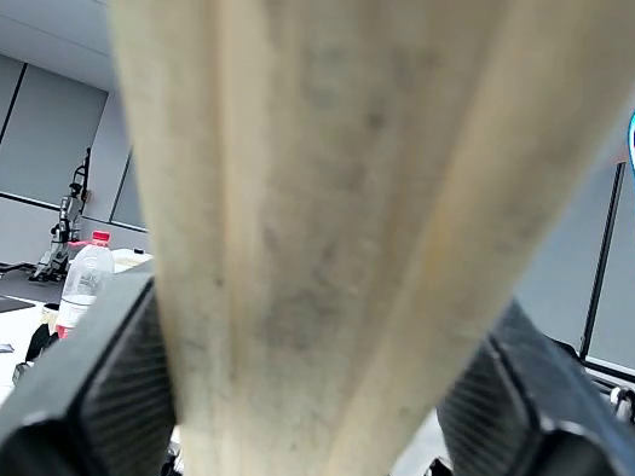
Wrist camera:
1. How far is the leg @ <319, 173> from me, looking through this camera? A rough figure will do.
It's roughly 4 cm from the lens.
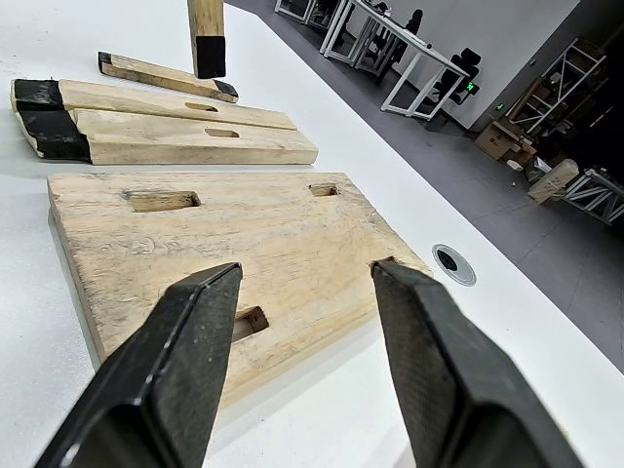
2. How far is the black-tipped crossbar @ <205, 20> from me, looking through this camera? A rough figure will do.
It's roughly 22 cm from the lens.
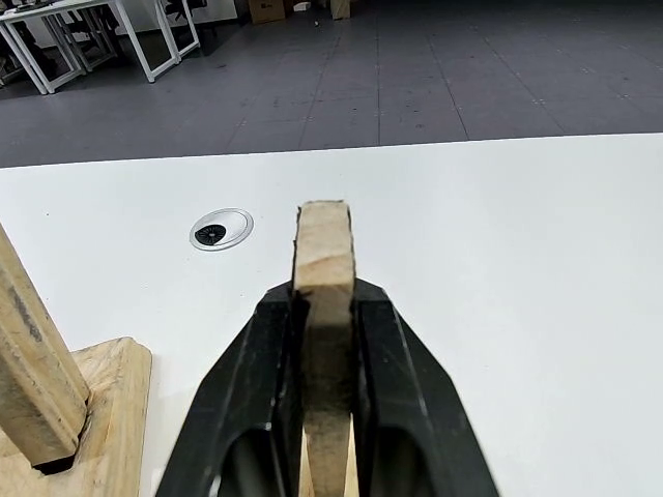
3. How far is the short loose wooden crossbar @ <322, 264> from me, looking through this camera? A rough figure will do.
It's roughly 7 cm from the lens.
